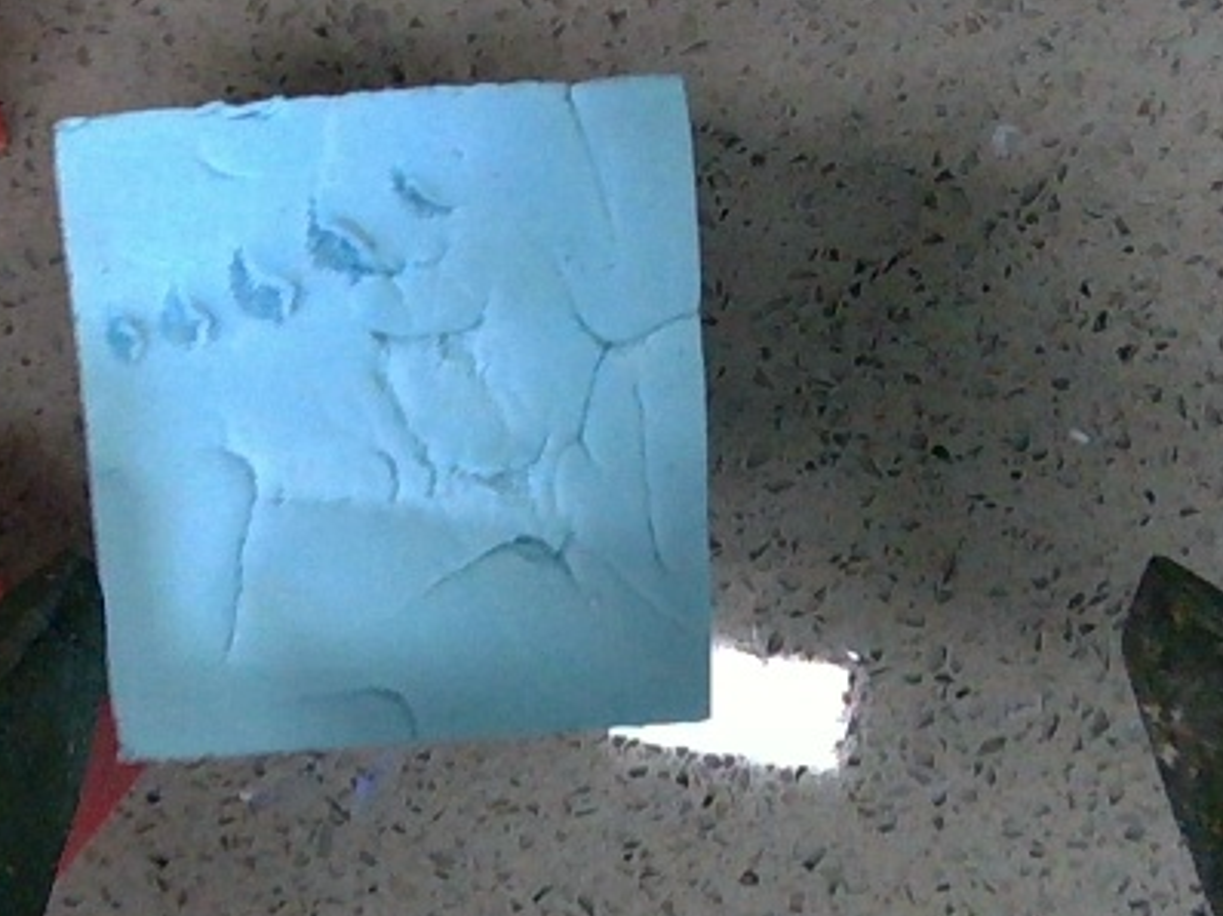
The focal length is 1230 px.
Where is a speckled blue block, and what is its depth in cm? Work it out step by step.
Pixel: (385, 327)
Edges: (370, 96), (415, 740)
Span in the image = √((415 - 370)² + (740 - 96)²) = 646 px
Real span ≈ 5.7 cm
Depth = focal length × real span / span in the image = 1230 × 5.7 / 646 = 10.9 cm
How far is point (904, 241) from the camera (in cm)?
16.9
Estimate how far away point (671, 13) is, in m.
0.168
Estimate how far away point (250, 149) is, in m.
0.108
